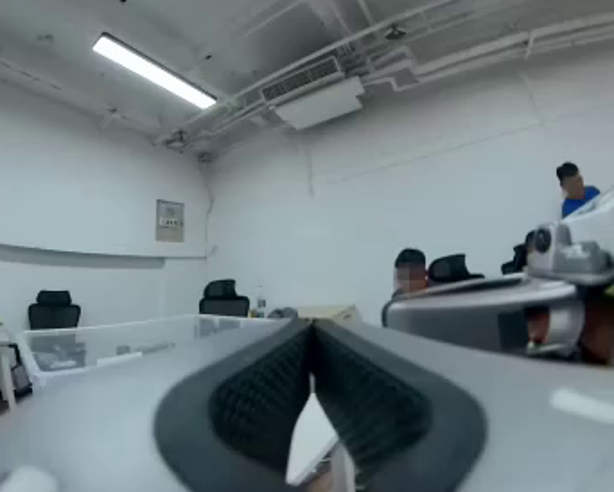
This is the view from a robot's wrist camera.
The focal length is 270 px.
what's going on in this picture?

a wide-angle view past a dark gripper shows a white-walled room with office chairs, a few people and grey equipment on the right.

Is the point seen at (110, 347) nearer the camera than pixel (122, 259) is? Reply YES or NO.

YES

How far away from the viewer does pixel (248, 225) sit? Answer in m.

3.64

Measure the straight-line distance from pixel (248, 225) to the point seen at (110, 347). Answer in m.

2.97

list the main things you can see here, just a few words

gripper fingers, office chairs, people, ceiling light, air conditioner, wall sign, bottle

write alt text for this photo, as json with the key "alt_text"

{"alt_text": "wide-angle view from a gripper camera of a white room with black office chairs, people on the right and a bright ceiling light"}

